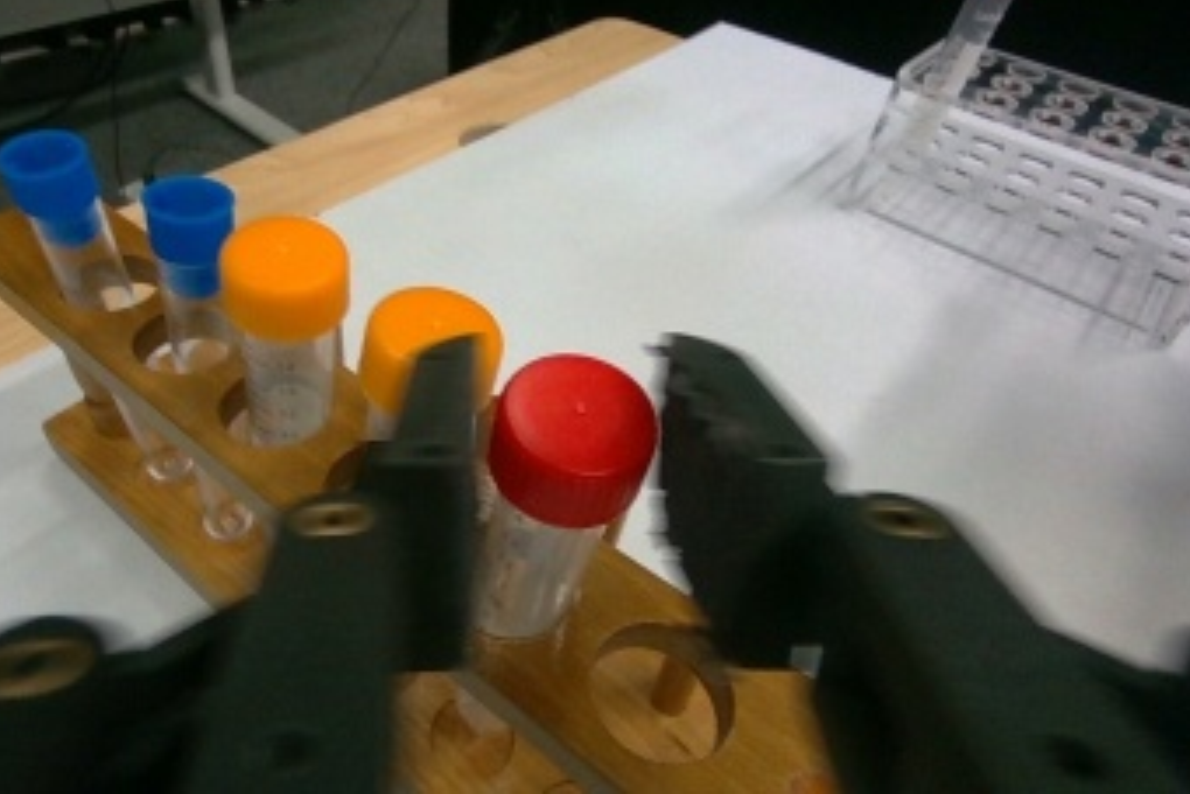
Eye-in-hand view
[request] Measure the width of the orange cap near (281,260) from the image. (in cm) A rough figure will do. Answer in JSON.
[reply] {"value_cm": 2}
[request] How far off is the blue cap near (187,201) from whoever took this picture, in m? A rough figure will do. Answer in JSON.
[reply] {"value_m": 0.14}
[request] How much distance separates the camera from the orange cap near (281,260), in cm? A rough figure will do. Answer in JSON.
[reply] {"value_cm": 12}
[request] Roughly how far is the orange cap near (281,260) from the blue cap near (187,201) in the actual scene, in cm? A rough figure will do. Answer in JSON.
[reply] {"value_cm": 3}
